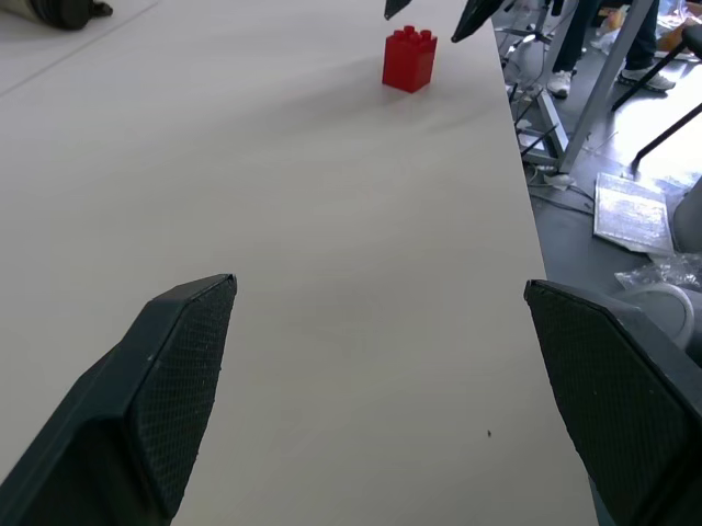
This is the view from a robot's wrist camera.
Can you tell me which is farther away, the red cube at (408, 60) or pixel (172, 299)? red cube at (408, 60)
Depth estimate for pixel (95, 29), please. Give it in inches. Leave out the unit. 18
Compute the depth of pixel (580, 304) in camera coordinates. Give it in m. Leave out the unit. 0.08
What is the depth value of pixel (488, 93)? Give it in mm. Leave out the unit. 359
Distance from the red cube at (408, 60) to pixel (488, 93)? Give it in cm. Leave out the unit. 7
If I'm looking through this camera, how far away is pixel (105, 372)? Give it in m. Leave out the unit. 0.06
